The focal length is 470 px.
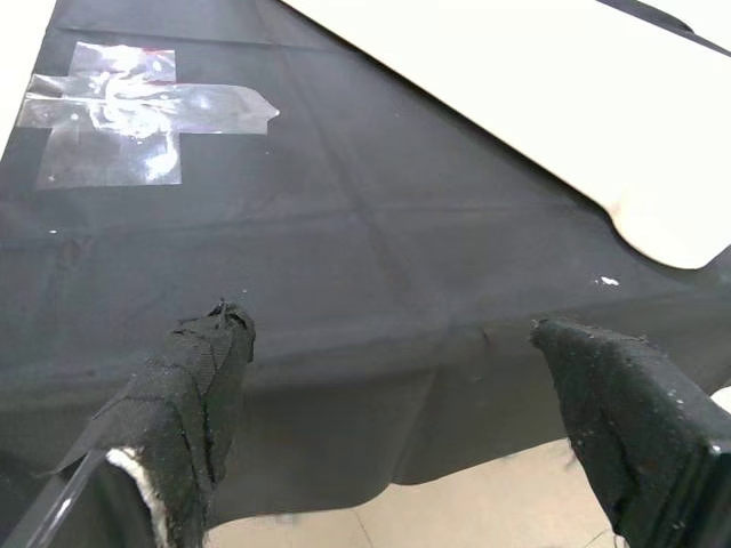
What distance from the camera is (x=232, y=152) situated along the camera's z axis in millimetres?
261

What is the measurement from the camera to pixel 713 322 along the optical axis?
0.269 meters

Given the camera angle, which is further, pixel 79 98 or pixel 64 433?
pixel 79 98

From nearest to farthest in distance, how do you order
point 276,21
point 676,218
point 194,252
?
point 194,252
point 676,218
point 276,21

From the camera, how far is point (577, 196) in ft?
1.006

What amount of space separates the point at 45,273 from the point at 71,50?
0.684ft

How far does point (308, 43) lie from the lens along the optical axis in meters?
0.396

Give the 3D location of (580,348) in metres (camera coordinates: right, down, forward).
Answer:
(0.039, 0.014, 0.087)

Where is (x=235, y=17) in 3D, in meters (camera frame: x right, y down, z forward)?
(-0.119, -0.226, 0.403)

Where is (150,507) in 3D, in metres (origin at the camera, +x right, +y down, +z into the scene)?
(-0.029, 0.031, 0.061)

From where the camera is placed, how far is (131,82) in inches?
11.53

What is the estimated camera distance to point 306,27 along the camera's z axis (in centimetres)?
42.0

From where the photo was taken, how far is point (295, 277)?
207 millimetres

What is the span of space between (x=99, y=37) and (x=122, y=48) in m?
0.024

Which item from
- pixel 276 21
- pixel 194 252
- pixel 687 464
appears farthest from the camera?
pixel 276 21

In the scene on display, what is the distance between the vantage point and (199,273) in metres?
0.197

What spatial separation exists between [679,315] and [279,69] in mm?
315

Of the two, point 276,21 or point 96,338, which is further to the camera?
point 276,21

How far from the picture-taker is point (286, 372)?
0.597 ft

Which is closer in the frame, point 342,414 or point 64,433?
point 64,433

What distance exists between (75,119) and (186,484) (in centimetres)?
25.9

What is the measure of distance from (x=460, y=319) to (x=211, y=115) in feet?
0.641

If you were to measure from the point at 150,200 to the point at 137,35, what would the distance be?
199 millimetres
